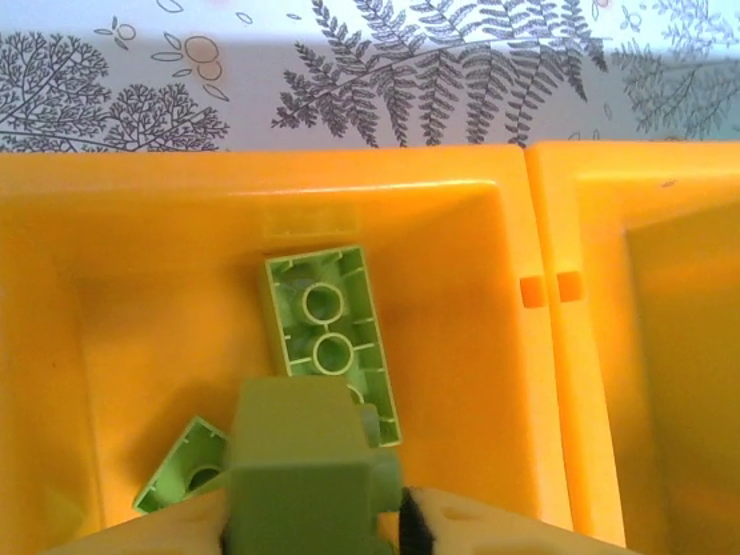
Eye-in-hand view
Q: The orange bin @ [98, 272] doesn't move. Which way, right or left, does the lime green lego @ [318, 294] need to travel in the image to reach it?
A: Left.
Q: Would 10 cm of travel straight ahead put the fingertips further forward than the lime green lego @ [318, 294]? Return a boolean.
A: True
